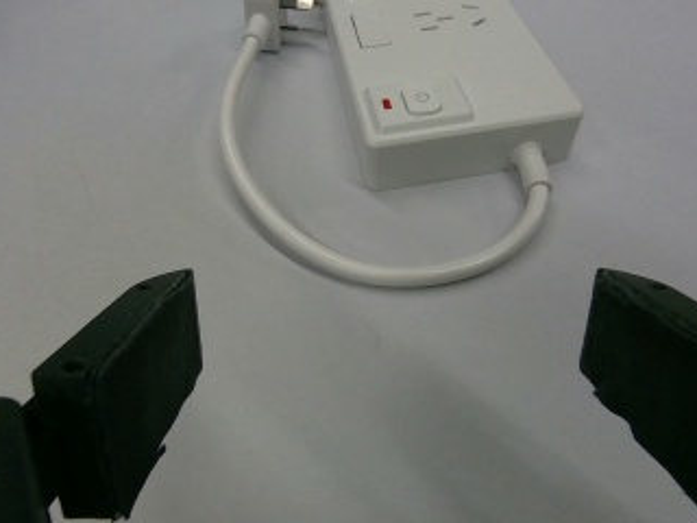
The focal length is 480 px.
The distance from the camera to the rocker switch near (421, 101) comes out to 18.4 cm.
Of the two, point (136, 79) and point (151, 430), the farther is point (136, 79).
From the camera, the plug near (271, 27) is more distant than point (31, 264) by 5.7 cm.
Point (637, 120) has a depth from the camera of 21.2 cm.
